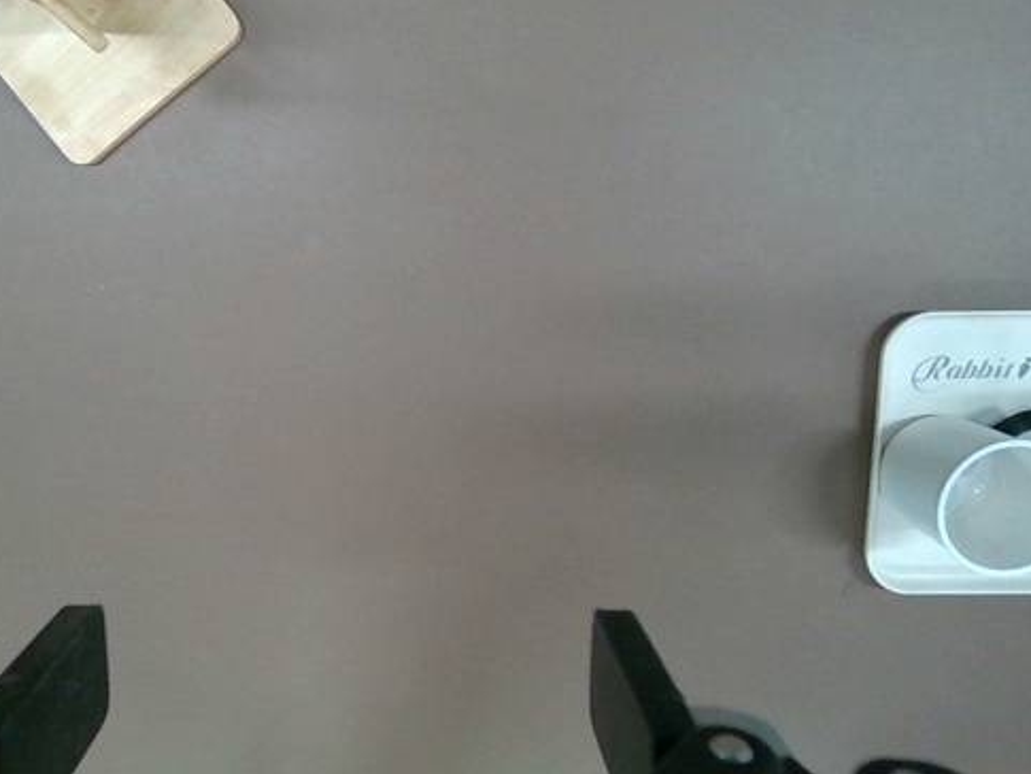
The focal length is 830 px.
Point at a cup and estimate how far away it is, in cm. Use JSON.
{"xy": [985, 492], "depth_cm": 62.4}
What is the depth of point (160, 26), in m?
0.584
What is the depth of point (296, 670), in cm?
67.1
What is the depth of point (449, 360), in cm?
62.6
